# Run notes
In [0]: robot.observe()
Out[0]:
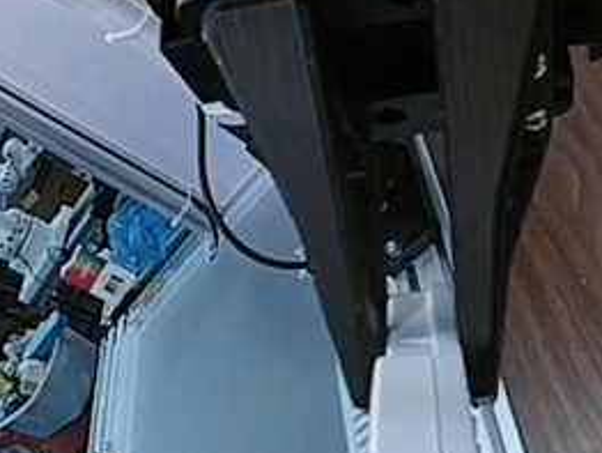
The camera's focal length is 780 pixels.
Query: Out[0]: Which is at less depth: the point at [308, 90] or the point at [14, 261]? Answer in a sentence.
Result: The point at [308, 90] is nearer.
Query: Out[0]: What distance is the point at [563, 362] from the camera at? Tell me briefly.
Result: 398 millimeters or so.
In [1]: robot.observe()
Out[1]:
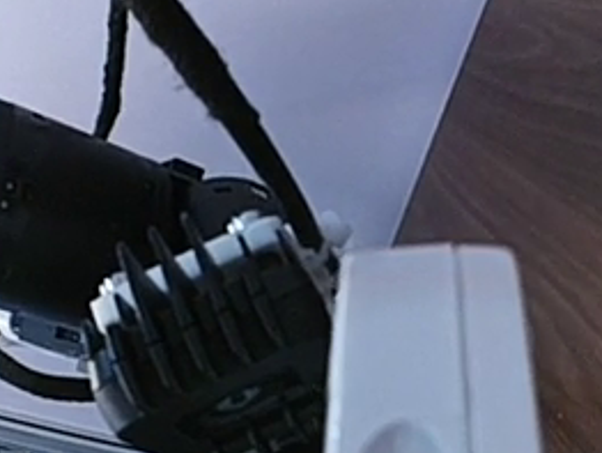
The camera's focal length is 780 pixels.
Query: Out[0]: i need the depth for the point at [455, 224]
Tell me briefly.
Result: Maybe 131 millimeters.
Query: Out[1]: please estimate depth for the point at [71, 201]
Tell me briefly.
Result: About 197 millimeters from the camera.
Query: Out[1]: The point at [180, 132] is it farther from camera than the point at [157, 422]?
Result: Yes.
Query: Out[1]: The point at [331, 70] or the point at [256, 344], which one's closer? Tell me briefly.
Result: The point at [256, 344], by the look of it.
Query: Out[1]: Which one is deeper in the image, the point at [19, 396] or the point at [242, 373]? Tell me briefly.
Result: The point at [19, 396].
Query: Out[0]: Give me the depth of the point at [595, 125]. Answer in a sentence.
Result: I'd estimate 468 millimeters.
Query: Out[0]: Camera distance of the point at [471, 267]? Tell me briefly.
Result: 130 millimeters from the camera.
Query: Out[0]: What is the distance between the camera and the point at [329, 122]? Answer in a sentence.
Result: That's 136 millimeters.
